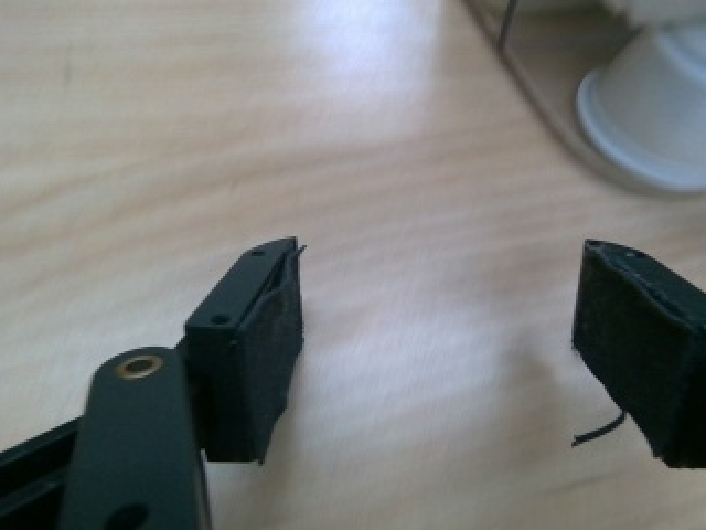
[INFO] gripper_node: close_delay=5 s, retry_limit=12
Depth estimate for the point at column 131, row 195, please. Use metres. Number only.
Answer: 0.127
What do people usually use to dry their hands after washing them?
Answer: A towel
What's the distance from my viewpoint to the white capsule cup located at column 685, row 100 in metres? Number only.
Answer: 0.118
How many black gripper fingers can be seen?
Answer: Two
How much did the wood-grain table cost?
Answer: The photo can't show what the table cost.
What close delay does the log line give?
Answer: The log line gives a close delay of 5 s.
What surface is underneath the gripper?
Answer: A light wood-grain surface
If you measured straight from the white capsule cup located at column 685, row 100 to the point at column 31, row 246 with a ruler, what would you get in metres? Number only.
Answer: 0.167
Depth reading at the point at column 298, row 197 in metres? Number only.
Answer: 0.129
